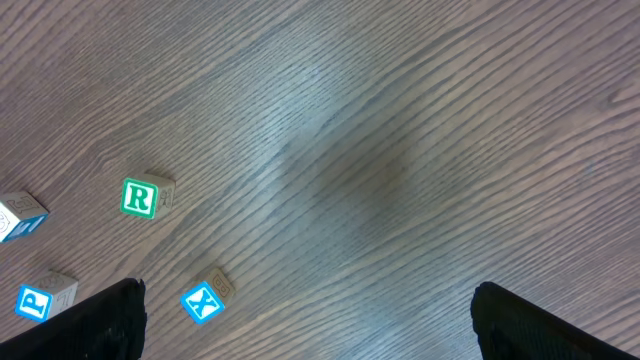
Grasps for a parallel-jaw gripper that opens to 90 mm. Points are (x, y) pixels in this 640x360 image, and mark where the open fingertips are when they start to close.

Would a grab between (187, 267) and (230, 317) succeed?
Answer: Yes

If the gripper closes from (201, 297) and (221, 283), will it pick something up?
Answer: No

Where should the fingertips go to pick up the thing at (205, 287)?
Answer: [[195, 273], [228, 308]]

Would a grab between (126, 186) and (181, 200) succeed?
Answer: Yes

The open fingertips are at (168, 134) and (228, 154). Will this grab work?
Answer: No

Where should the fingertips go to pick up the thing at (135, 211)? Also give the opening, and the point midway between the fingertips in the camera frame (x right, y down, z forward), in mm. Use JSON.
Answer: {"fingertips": [[126, 174], [185, 188]], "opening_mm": 55, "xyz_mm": [-144, 2, 289]}

